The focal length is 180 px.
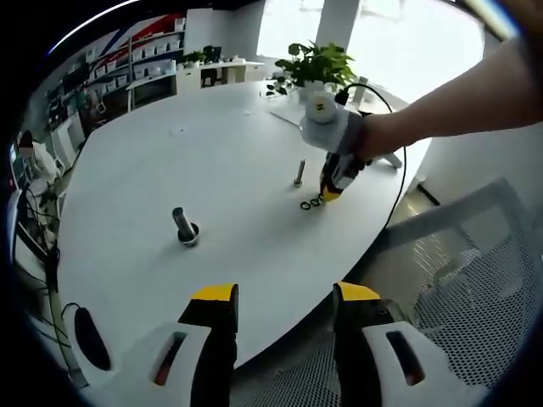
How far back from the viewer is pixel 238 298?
0.21m

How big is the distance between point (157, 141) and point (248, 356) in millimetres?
588

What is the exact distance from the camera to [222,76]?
303.0 cm

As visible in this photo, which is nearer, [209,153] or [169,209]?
[169,209]

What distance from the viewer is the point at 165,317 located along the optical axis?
0.17 metres

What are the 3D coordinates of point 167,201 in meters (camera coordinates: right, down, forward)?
(-0.224, -0.009, 0.296)

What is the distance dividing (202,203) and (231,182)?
0.243 feet

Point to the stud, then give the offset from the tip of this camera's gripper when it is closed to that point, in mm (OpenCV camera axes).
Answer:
(299, 174), offset (35, -113, 222)

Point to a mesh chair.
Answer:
(475, 280)

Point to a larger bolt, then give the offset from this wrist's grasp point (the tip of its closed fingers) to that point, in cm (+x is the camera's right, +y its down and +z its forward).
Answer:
(181,227), offset (-13.8, -2.1, 9.5)

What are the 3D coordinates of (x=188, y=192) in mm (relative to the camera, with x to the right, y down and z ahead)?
(-186, -26, 317)

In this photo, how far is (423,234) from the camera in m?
0.25

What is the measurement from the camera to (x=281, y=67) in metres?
0.72

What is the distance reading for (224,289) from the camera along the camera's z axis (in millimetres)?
96

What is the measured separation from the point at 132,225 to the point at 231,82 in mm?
3685

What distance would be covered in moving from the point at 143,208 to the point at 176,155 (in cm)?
17.7

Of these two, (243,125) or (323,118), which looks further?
(243,125)

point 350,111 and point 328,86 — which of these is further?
point 328,86

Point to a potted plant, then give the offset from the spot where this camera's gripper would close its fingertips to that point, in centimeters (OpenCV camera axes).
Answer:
(318,64), offset (17.5, -74.8, 54.0)

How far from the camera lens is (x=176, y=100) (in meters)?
0.71

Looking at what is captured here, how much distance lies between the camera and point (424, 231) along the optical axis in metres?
0.25

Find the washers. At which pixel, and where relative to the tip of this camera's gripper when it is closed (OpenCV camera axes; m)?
(310,203), offset (0.055, -0.055, 0.218)
